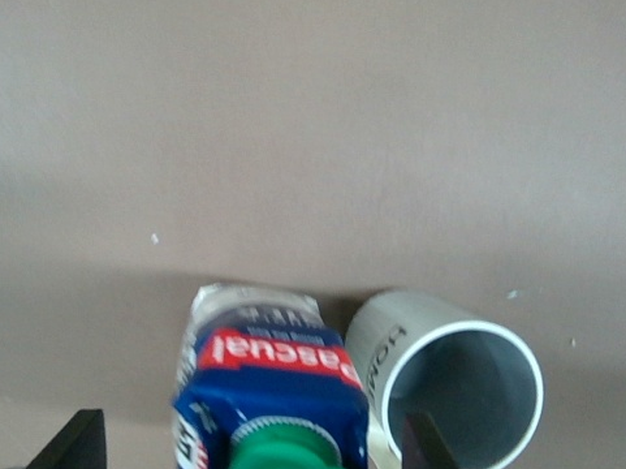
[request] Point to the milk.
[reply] (267, 382)
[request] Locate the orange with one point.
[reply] can't see any orange
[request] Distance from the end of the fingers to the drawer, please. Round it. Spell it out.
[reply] can't see any drawer
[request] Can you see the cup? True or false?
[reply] true
